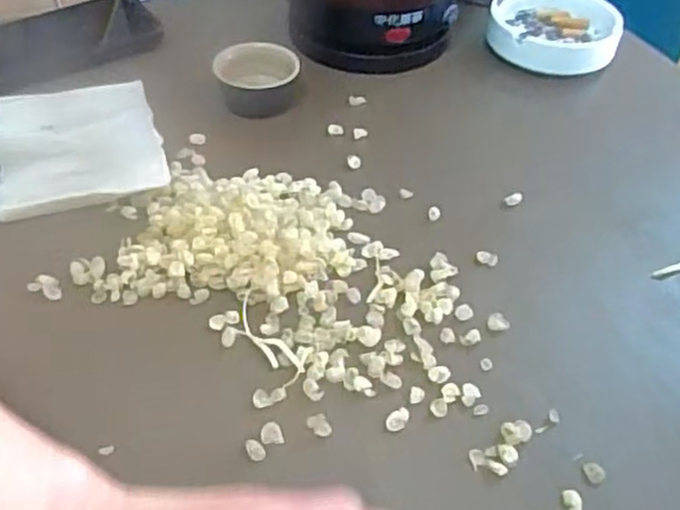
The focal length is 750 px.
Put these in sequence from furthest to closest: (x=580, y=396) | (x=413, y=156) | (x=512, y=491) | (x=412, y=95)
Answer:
(x=412, y=95), (x=413, y=156), (x=580, y=396), (x=512, y=491)

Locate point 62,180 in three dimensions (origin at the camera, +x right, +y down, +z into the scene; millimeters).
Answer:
(-167, -45, 449)

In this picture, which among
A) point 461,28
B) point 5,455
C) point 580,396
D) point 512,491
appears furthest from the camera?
point 461,28

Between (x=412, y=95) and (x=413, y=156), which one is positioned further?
(x=412, y=95)

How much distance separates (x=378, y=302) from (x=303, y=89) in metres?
0.212

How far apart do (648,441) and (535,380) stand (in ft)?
0.189

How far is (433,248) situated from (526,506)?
0.528ft

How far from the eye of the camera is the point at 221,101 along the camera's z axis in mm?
533

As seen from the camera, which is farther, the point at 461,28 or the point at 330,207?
the point at 461,28

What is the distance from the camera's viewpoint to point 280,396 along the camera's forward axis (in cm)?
36.0

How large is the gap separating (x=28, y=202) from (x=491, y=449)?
0.297 metres

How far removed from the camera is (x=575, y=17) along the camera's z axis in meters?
0.625

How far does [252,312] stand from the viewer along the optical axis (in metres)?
0.397

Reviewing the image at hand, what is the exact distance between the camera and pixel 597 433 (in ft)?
1.174

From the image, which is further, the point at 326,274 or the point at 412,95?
the point at 412,95

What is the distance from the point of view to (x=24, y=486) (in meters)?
0.253

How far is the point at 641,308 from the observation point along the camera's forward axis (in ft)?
1.364

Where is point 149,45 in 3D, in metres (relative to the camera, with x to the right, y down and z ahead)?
(-0.148, -0.163, 0.584)

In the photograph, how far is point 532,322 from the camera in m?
0.403

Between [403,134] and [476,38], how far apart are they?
158mm

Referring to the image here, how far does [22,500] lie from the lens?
0.248 metres

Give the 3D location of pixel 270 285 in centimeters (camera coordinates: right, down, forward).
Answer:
(-3.8, 1.7, 40.3)

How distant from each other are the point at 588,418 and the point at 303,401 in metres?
0.138
